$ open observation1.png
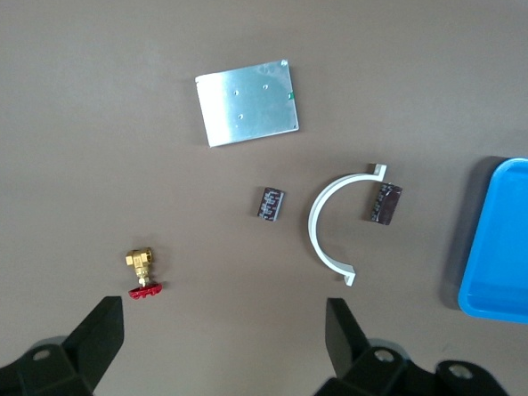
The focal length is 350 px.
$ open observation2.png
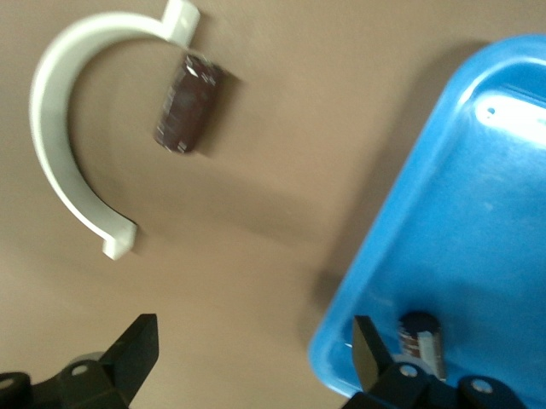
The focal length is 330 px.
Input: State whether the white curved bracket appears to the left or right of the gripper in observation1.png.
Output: right
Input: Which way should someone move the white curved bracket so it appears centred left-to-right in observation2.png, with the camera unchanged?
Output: right
